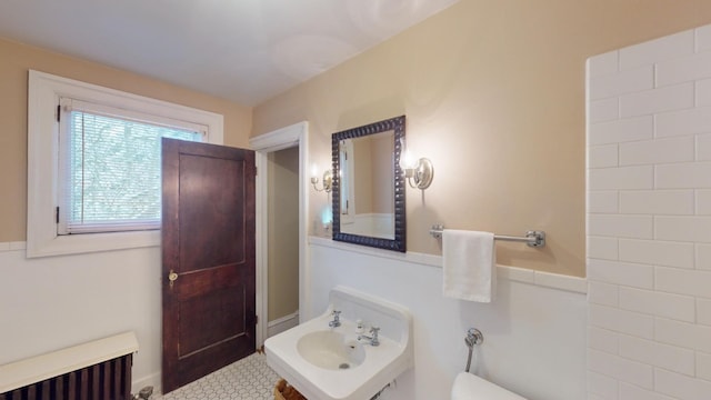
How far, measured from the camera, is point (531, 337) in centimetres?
111

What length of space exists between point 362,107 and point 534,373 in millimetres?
1573

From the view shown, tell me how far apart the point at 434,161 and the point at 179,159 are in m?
1.93

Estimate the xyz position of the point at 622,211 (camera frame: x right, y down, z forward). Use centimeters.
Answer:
(90, 4, 94)

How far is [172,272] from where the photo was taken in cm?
213

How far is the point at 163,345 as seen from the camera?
2.10 m

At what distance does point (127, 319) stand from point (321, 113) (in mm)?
2095

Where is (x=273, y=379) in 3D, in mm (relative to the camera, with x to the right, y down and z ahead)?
(-673, 1478, 2301)

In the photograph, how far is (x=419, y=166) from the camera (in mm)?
1460

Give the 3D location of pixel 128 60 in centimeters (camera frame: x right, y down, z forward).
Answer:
(-154, -94, 189)

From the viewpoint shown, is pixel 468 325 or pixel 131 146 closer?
pixel 468 325

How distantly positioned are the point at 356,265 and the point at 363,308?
27 centimetres

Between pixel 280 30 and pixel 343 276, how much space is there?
1.53 m

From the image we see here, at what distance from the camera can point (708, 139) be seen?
806 mm

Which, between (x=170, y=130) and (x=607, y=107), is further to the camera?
(x=170, y=130)

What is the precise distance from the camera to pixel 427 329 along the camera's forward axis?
1440 mm

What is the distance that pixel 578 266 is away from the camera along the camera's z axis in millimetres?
1015

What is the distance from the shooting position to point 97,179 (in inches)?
77.4

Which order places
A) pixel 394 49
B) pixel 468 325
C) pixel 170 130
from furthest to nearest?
pixel 170 130
pixel 394 49
pixel 468 325

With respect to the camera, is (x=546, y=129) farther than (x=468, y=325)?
No

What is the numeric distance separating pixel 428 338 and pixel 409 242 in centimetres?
49

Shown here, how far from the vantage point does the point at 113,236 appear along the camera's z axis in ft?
6.60

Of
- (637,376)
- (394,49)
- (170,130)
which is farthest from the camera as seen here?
(170,130)
